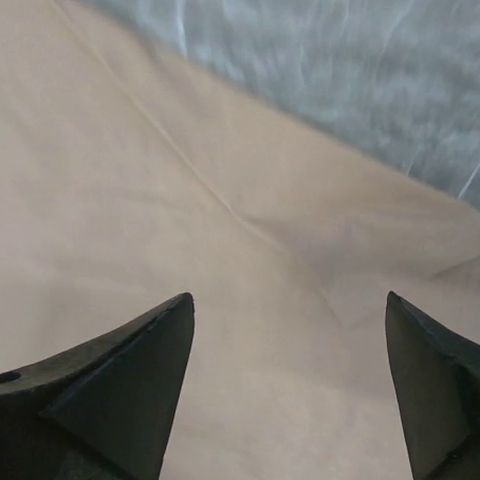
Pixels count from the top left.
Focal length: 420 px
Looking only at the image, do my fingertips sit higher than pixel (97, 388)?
Yes

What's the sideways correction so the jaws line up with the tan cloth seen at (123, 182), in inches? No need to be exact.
4 inches to the left

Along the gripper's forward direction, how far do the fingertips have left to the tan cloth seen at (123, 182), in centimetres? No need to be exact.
Approx. 10 centimetres

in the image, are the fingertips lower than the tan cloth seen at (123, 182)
Yes

